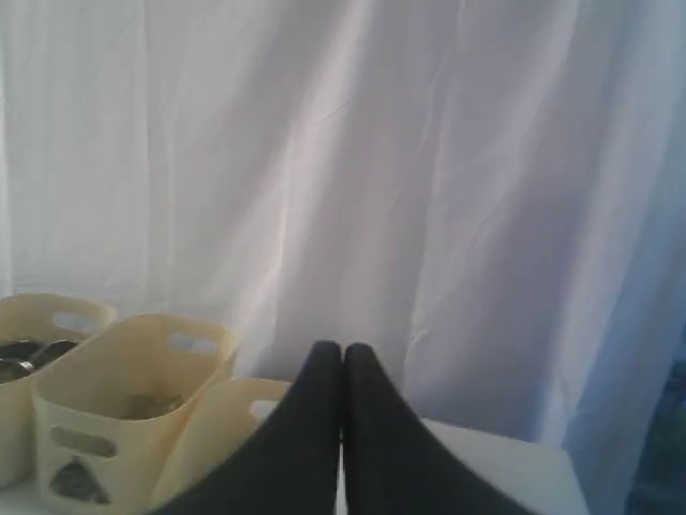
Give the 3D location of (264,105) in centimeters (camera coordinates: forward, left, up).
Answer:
(85.7, 12.6, 20.8)

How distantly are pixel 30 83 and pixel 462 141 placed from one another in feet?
2.461

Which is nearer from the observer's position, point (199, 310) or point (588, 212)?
point (588, 212)

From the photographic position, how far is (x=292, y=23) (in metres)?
0.811

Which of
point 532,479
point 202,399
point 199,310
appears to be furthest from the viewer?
point 199,310

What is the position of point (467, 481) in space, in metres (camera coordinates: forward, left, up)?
(0.068, -0.016, -0.031)

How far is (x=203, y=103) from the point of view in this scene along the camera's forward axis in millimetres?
879

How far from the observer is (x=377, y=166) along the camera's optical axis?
2.738 feet

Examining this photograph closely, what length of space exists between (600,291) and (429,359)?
290 millimetres

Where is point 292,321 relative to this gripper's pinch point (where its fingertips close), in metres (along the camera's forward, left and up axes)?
(0.812, 0.087, -0.122)

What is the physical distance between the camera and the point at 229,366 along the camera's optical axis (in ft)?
2.271

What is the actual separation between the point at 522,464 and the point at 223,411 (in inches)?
18.30

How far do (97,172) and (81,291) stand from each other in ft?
0.772

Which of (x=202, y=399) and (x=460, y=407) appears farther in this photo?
(x=460, y=407)

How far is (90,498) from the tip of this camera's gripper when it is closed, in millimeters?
588

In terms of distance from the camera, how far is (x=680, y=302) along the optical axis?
80.5 cm

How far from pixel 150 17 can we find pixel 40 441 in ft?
2.083

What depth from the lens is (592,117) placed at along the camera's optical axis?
2.485 feet

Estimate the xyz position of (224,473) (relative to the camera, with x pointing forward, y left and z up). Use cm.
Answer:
(6.7, 1.5, -3.0)

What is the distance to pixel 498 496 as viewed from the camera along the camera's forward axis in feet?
0.212

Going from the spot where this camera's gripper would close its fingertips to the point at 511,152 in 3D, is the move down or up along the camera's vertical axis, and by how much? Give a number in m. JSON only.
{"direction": "up", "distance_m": 0.153}

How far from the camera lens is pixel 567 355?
2.815 ft

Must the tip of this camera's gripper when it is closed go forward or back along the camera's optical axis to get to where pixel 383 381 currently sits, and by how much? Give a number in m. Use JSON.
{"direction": "back", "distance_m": 0.022}

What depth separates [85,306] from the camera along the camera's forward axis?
80.8 cm

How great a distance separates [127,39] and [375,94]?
0.423 m

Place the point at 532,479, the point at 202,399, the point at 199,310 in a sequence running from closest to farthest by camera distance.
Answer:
1. the point at 202,399
2. the point at 532,479
3. the point at 199,310

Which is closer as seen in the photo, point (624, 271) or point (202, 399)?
point (202, 399)
